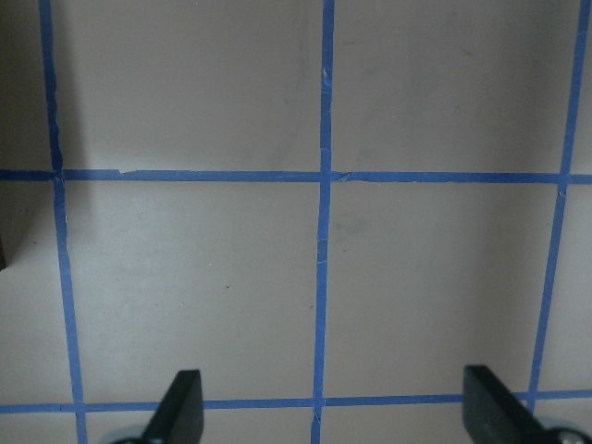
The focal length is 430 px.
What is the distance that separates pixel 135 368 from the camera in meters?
0.455

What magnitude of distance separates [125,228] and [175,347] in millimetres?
135

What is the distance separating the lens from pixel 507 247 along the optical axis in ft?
1.489

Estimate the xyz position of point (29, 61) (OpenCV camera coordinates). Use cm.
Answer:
(-24.4, -14.6, 38.8)

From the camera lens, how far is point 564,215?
45.1 cm

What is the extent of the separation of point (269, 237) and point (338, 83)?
0.539 ft

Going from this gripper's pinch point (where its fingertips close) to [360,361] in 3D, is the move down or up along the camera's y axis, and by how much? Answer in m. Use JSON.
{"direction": "down", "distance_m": 0.095}

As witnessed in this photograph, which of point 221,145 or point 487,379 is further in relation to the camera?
point 221,145

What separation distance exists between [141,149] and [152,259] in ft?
0.359

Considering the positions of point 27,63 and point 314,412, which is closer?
point 27,63

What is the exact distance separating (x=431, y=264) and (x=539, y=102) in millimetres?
193

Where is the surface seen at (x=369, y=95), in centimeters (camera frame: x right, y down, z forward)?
(6.9, -12.2, 41.5)

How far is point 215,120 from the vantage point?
0.411 metres

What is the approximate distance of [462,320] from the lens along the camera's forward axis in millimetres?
468

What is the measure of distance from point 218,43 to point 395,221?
24.2cm

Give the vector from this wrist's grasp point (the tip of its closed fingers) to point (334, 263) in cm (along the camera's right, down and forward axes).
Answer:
(2.6, -1.5, 28.6)

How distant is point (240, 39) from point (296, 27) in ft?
0.175

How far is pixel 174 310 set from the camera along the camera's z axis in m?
0.445

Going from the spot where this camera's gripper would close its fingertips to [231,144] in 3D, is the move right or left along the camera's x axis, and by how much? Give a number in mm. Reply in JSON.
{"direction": "left", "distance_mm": 76}

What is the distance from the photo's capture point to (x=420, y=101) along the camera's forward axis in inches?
16.49

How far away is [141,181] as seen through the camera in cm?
41.7

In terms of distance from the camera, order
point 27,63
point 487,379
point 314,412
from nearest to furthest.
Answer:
point 487,379 → point 27,63 → point 314,412

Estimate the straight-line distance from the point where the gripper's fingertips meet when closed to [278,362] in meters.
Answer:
0.321

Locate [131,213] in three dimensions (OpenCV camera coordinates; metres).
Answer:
(-0.163, -0.009, 0.423)

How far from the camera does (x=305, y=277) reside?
1.469 feet

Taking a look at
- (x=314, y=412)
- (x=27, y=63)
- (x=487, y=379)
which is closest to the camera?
(x=487, y=379)
